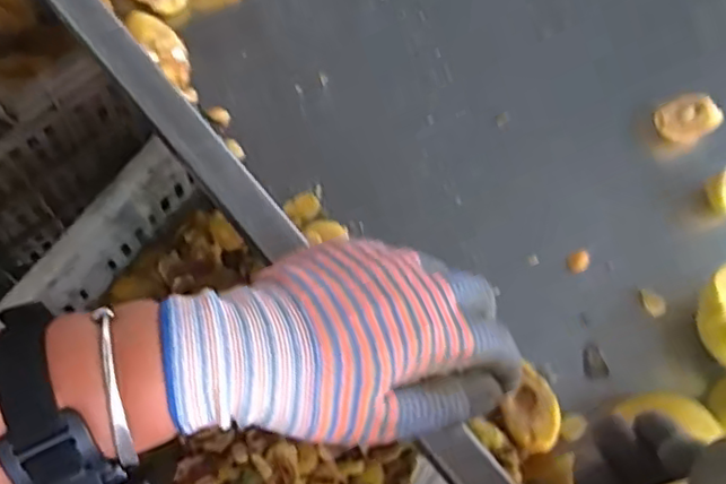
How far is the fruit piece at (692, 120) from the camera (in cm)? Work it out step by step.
Endpoints: (657, 135), (718, 104)
Actual size ≈ 4.2 cm
Size in the image = sqrt((718 - 657)^2 + (135 - 104)^2) = 68 px
Focal length ≈ 700 px
Depth = focal length * actual size / size in the image = 700 * 4.2 / 68 = 43.2 cm
